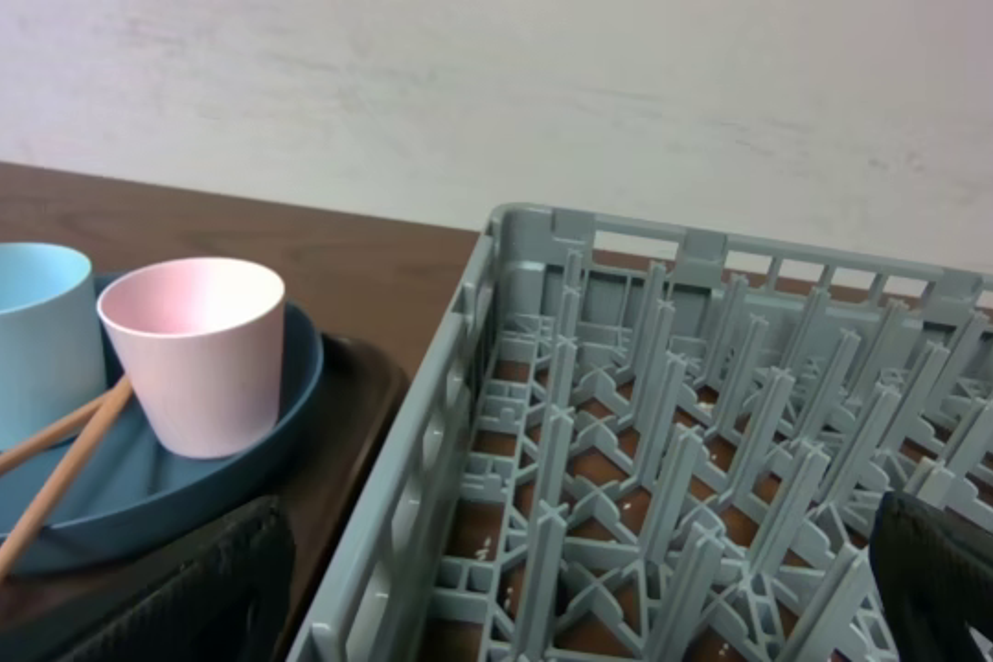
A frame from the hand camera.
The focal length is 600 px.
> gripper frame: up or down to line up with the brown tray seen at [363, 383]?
down
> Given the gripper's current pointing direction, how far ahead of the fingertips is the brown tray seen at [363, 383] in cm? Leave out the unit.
24.9
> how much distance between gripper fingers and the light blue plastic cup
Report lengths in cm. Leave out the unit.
28.6
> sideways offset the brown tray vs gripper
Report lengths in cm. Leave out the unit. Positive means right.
-12.9
